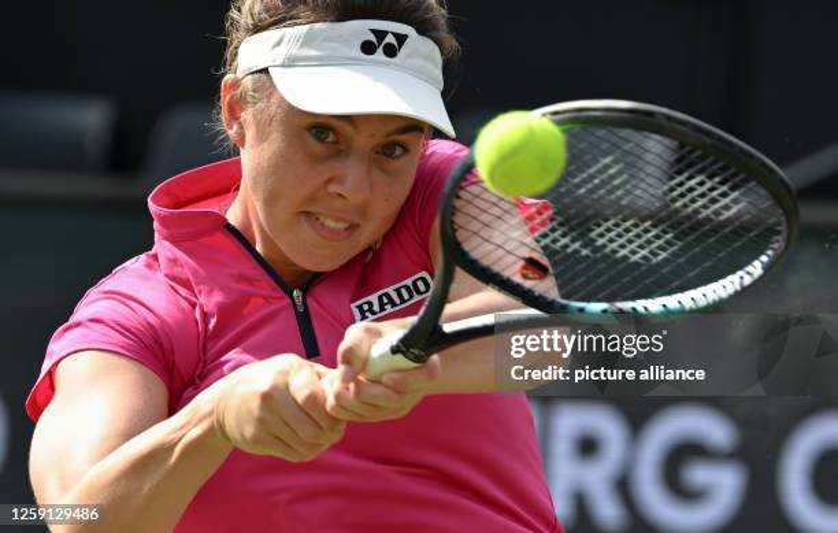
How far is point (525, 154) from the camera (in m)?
7.362
